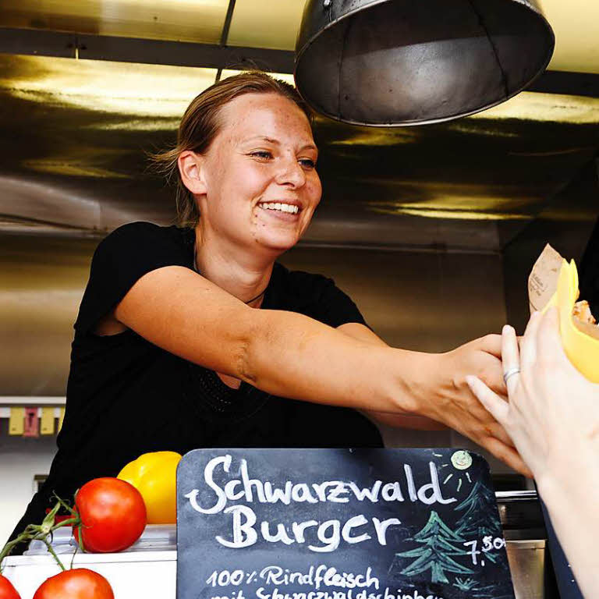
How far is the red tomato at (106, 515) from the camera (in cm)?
108.4
